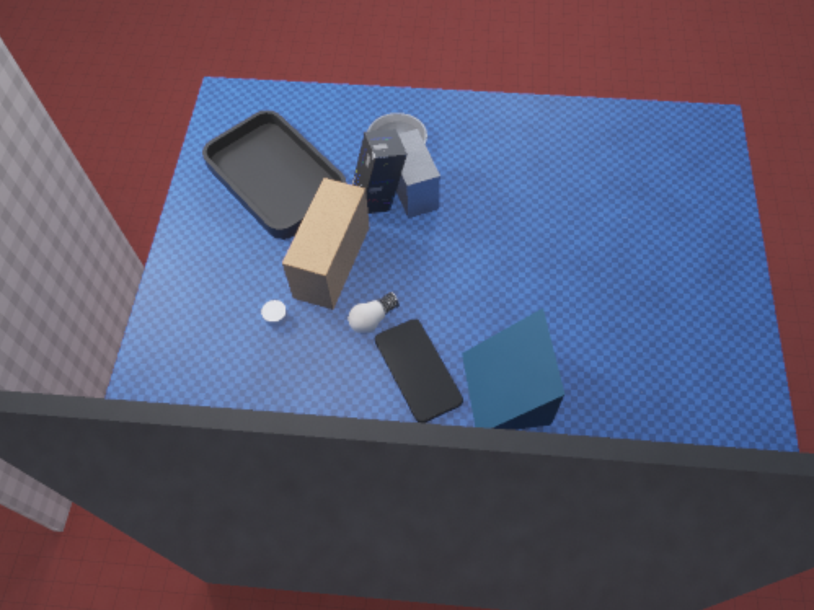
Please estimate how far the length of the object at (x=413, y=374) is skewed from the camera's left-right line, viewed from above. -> around 64 deg
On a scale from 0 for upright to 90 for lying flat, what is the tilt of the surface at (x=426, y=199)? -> around 0 deg
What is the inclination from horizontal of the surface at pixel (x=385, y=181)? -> around 90 deg
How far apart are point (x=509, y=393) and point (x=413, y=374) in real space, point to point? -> around 137 mm
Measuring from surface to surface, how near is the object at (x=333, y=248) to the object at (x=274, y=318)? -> around 20 mm
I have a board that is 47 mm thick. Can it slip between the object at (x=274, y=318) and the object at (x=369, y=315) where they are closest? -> yes
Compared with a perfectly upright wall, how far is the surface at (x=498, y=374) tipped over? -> around 44 deg
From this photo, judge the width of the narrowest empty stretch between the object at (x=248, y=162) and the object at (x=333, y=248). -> around 9 mm
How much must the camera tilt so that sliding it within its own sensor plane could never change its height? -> around 30 deg
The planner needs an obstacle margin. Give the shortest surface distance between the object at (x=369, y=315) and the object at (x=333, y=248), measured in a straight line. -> around 31 mm
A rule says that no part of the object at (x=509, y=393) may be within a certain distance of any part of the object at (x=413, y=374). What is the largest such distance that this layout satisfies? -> around 10 mm
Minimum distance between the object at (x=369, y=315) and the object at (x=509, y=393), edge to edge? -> around 110 mm
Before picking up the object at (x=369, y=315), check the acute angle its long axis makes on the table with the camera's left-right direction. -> around 36 deg
